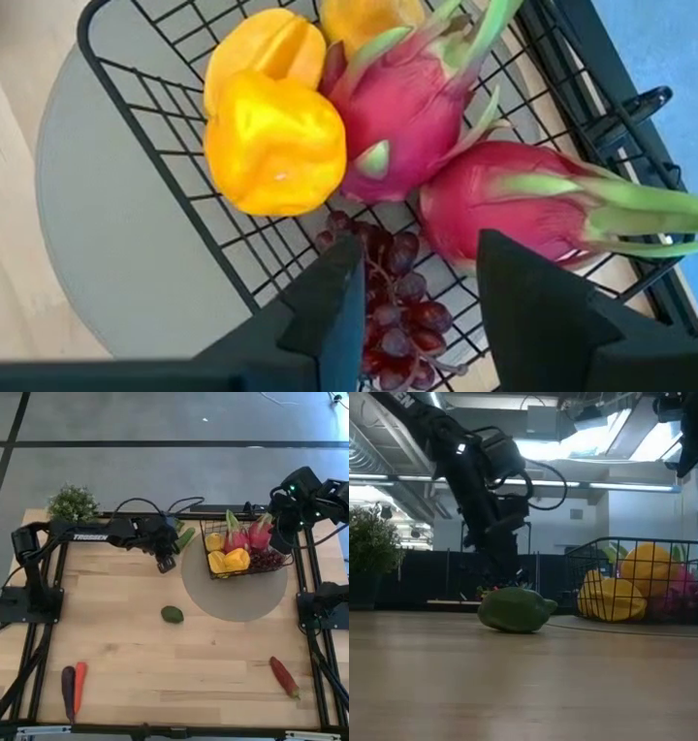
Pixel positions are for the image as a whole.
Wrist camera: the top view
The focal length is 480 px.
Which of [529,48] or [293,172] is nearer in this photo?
[293,172]

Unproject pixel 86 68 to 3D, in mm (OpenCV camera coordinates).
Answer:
(-192, -94, 354)

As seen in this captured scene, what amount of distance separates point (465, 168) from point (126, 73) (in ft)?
0.830

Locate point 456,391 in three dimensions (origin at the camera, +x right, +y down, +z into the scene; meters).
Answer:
(0.080, 0.145, 0.360)

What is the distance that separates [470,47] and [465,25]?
0.012m

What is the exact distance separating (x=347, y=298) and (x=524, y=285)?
0.097 ft

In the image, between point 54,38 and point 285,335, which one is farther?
point 54,38

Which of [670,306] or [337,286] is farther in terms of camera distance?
[670,306]

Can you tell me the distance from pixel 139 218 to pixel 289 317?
31.3 cm

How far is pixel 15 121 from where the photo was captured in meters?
0.352

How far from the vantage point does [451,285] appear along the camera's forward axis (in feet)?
1.184

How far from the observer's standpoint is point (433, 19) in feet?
0.829

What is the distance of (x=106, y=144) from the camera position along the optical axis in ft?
1.151

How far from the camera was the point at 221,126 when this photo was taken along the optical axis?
25.1 centimetres

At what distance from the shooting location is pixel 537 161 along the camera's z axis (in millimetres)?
267

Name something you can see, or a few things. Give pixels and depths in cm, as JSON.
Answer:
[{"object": "yellow pepper", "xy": [273, 144], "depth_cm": 24.3}]

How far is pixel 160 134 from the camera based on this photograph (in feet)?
1.159

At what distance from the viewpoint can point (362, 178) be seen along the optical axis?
0.289 meters
